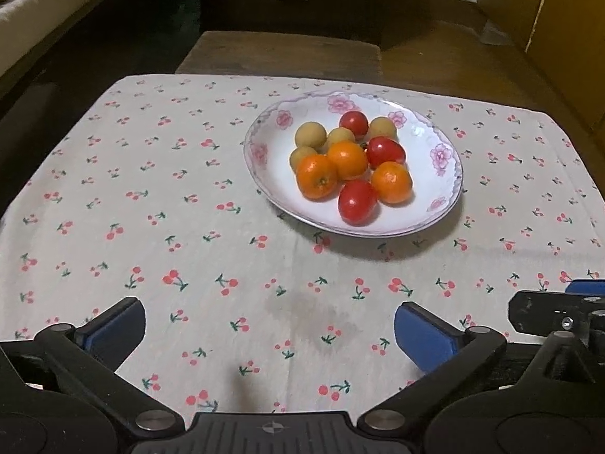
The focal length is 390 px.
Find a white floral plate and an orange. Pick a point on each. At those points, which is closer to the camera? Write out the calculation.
White floral plate: at (434, 163), depth ~ 32.9 cm
Orange: at (390, 179), depth ~ 29.7 cm
Comparison: 29.7 < 32.9
Closer to the camera: orange
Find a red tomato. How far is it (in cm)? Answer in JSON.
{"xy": [382, 149], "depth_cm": 32.1}
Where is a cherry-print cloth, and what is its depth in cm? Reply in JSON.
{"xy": [269, 313], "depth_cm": 25.4}
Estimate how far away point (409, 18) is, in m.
1.29
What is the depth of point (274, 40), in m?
0.55
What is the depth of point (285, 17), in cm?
101.2
